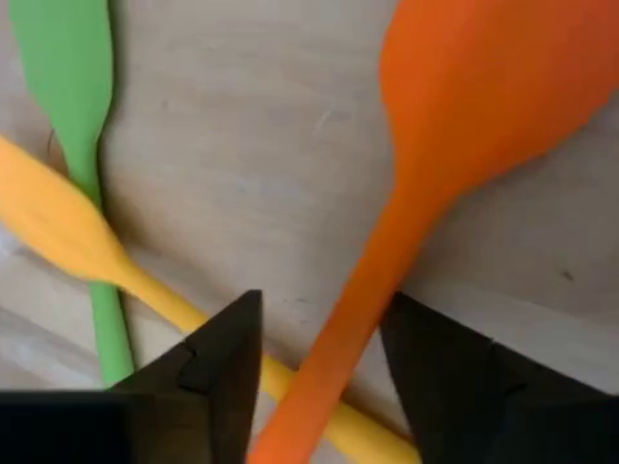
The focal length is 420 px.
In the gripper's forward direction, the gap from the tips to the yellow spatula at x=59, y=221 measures 5.3 cm.
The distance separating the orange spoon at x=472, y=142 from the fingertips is 5.3 cm.
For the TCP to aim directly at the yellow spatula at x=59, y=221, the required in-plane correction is 9.4 cm to the left and 0.6 cm up.
